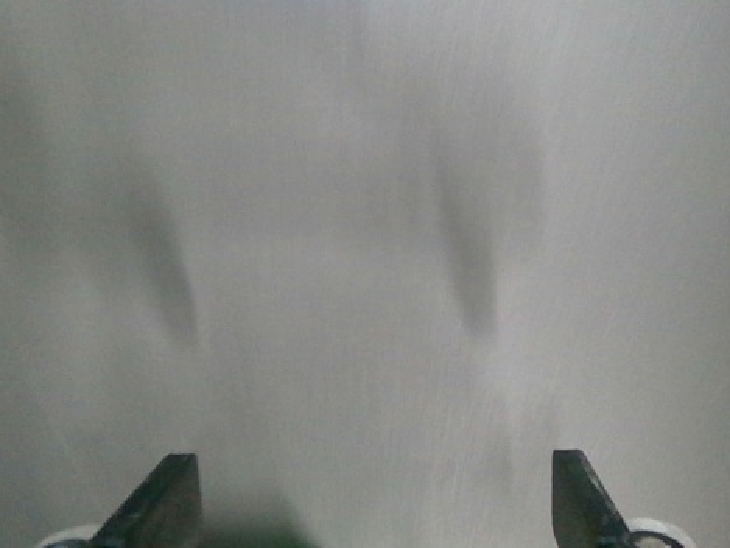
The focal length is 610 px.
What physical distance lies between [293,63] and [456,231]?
0.068m

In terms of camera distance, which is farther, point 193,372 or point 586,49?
point 193,372

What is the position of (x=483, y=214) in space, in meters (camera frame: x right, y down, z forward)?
(0.036, -0.018, 0.181)

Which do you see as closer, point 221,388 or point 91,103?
point 91,103

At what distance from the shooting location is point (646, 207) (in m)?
0.178

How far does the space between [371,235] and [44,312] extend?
0.104 metres

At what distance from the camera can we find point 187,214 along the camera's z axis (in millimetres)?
184

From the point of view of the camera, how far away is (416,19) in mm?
167

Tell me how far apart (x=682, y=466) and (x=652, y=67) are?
5.26 inches

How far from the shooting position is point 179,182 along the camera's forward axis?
0.597 feet

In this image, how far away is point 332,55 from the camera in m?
0.171

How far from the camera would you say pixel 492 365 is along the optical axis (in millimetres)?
193

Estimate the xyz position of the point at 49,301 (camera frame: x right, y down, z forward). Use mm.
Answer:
(-97, 8, 193)

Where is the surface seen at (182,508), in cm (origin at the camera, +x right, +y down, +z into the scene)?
(-4.2, 5.5, 14.6)

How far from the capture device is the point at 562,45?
0.548ft

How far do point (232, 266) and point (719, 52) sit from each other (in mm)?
158

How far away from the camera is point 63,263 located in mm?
190

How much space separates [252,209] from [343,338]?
4.9 centimetres

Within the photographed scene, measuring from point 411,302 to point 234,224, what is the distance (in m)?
0.059

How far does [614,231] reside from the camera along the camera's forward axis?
18.0 cm
